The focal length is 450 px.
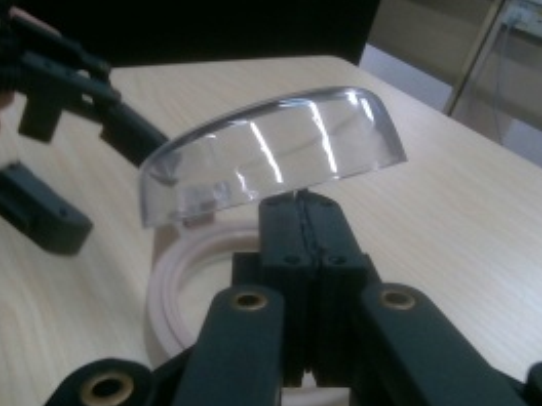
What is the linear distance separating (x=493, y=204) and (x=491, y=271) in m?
0.103

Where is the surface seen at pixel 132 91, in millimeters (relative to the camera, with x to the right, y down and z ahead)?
(-141, -114, 447)

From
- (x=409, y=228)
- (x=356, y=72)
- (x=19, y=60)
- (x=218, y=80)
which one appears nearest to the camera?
(x=19, y=60)

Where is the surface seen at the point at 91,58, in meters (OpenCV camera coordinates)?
(-0.096, -0.077, 0.232)

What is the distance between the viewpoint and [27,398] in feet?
0.633

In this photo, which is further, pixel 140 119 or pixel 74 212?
pixel 140 119

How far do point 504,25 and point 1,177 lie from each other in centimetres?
156.9

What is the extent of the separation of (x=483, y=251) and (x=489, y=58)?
1.329 meters

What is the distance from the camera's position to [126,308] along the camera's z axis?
0.241 metres

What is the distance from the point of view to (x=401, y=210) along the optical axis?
37.3 centimetres

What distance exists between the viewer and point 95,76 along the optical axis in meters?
0.232

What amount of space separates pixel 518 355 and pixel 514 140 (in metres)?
1.414

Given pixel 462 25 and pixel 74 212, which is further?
pixel 462 25

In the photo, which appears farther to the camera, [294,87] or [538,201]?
[294,87]

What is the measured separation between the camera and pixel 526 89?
1.414 m

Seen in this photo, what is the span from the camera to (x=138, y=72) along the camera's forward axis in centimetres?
48.7

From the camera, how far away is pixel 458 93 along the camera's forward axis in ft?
5.074

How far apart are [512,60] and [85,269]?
152.2 centimetres

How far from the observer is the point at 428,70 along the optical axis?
1.626 m

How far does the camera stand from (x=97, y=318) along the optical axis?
0.232 metres

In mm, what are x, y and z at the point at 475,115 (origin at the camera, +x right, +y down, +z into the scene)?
(698, -300, 1549)

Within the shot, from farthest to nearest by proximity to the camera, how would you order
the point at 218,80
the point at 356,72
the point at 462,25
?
the point at 462,25, the point at 356,72, the point at 218,80

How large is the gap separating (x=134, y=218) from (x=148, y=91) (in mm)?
203
